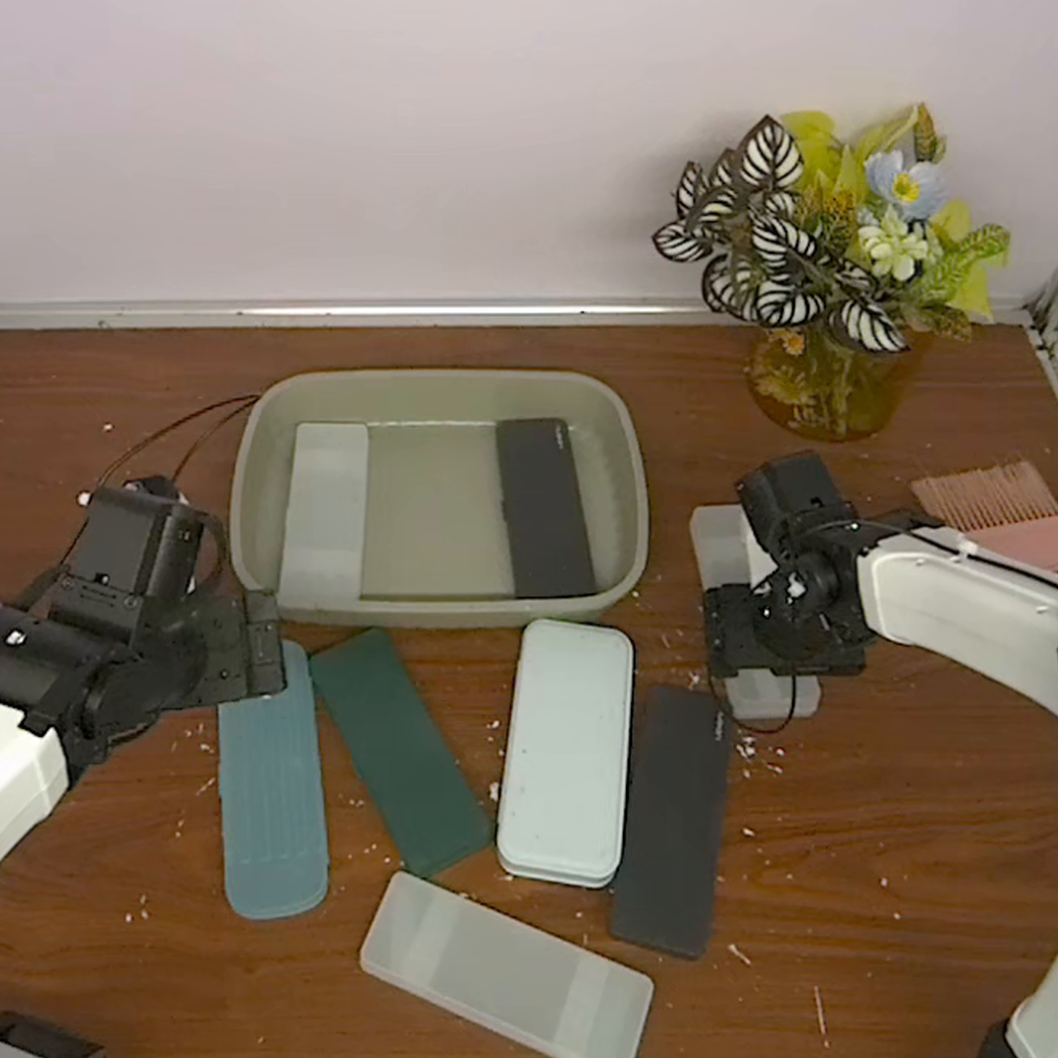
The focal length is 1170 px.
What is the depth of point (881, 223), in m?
0.957
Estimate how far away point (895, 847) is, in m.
0.887
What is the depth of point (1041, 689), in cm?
56.6
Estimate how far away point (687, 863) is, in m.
0.857
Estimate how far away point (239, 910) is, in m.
0.847
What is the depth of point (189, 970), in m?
0.828
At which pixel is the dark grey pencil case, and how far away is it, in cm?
(668, 857), 85.6 cm
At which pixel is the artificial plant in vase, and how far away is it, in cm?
(842, 257), 93.1 cm
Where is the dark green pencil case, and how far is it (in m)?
(428, 812), 0.895 m
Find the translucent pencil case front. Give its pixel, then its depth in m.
(528, 986), 0.804 m
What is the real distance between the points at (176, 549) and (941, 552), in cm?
42.4
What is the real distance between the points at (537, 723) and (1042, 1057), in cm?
39.0
